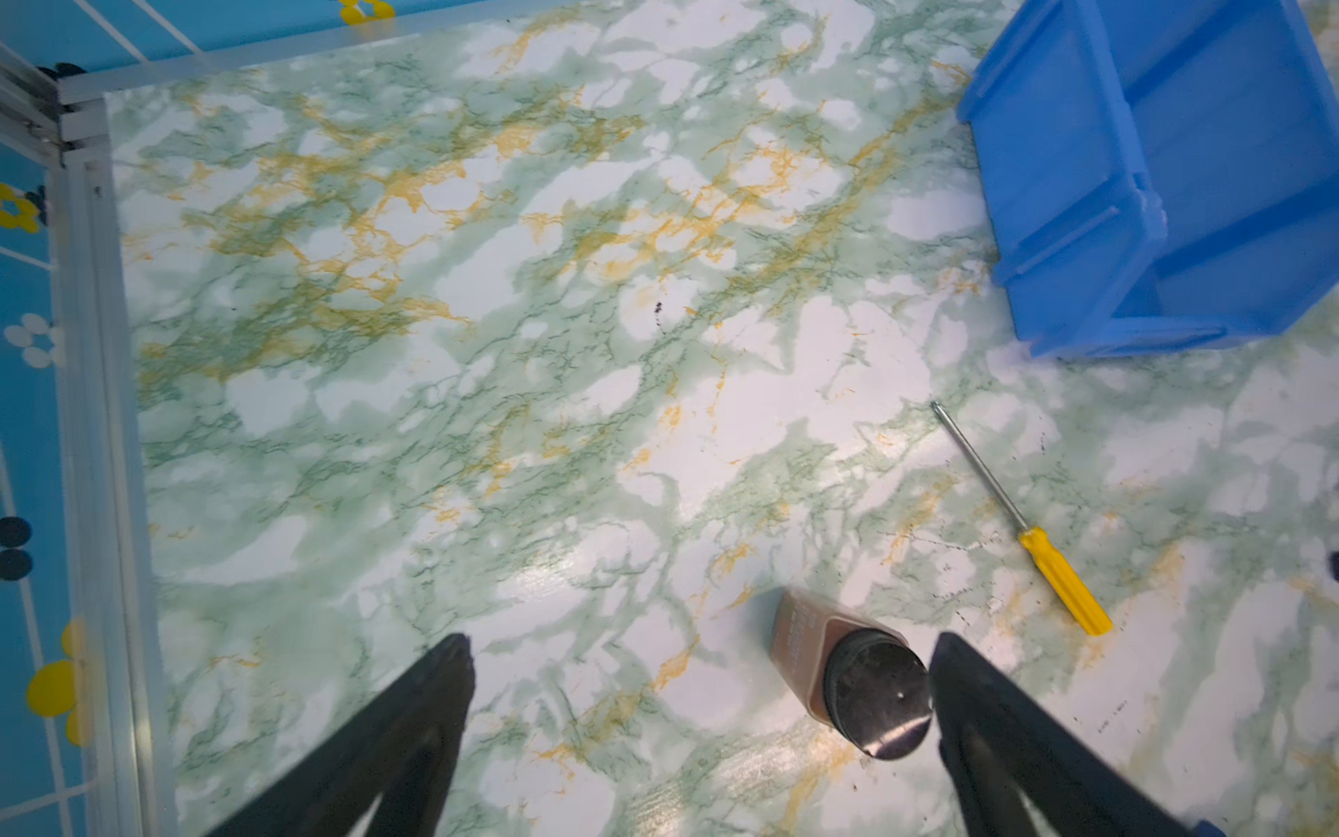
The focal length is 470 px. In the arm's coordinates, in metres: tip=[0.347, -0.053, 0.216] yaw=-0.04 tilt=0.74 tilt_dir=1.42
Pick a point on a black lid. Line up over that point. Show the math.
Black lid: at (854, 666)
Where the gripper would land: (653, 575)
Offset right in the picture ≈ 0.081 m
Offset up in the picture ≈ -0.027 m
Picture right, in the arm's axes = (cos(yaw), sin(yaw)) = (cos(-0.04), sin(-0.04)) = (0.999, -0.040)
Picture up, in the arm's axes = (-sin(yaw), cos(yaw)) = (0.040, 0.999)
Move = offset right * picture right + offset up * picture up = 0.081 * (0.999, -0.040) + (-0.027) * (0.040, 0.999) = (0.080, -0.030) m
Goal = tip + move = (0.347, -0.053) + (0.080, -0.030) = (0.427, -0.083) m
Distance to move = sqrt(0.080^2 + (-0.030)^2) = 0.085 m
Lined up before the move (within 0.02 m)? 0.085 >= 0.02, so no
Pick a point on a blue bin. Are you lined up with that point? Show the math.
Blue bin: at (1130, 168)
Where the gripper would land: (653, 575)
Offset right in the picture ≈ 0.253 m
Offset up in the picture ≈ 0.202 m
Picture right, in the arm's axes = (cos(yaw), sin(yaw)) = (cos(-0.04), sin(-0.04)) = (0.999, -0.040)
Picture up, in the arm's axes = (-sin(yaw), cos(yaw)) = (0.040, 0.999)
Move = offset right * picture right + offset up * picture up = 0.253 * (0.999, -0.040) + 0.202 * (0.040, 0.999) = (0.261, 0.192) m
Goal = tip + move = (0.347, -0.053) + (0.261, 0.192) = (0.608, 0.139) m
Distance to move = sqrt(0.261^2 + 0.192^2) = 0.324 m
Lined up (within 0.02 m)? 0.324 >= 0.02, so no
